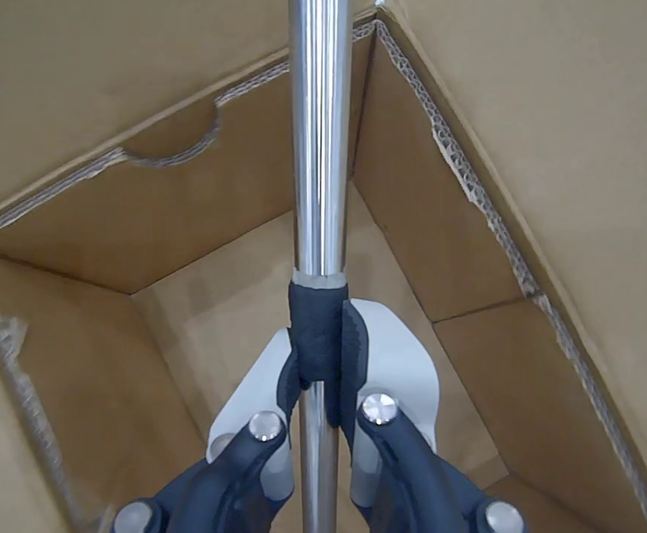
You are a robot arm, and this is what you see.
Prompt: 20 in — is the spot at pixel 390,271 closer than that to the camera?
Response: yes

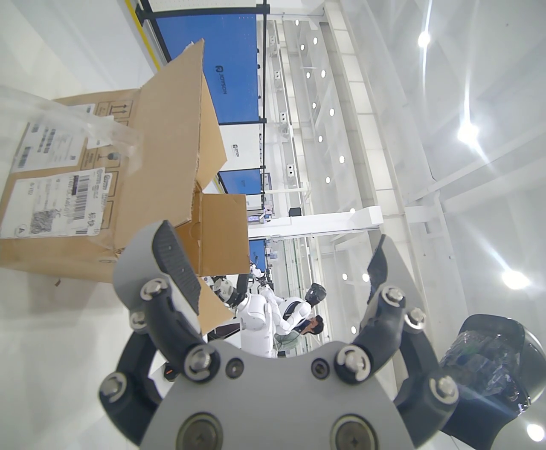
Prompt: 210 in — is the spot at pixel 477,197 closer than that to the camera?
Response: yes

